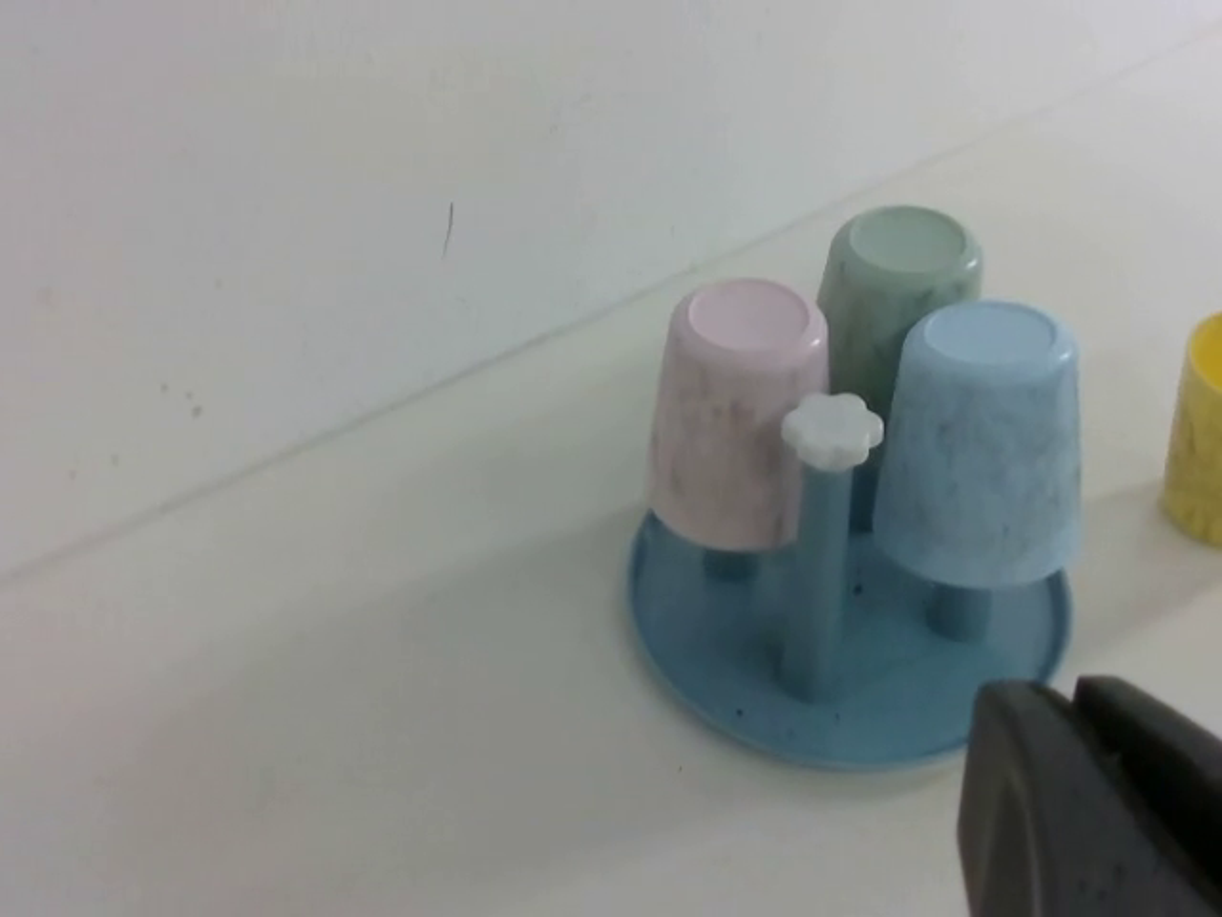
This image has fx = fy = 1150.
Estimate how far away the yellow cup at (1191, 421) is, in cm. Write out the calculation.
Real size: about 9.3 cm
Opposite edges: (1191, 337), (1191, 533)
Apparent size = 533 - 337 = 196 px
Distance = focal length * real size / apparent size = 1150 * 9.3 / 196 = 54.6 cm
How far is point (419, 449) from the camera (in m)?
0.623
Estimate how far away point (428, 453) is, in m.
0.620
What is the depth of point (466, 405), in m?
0.648
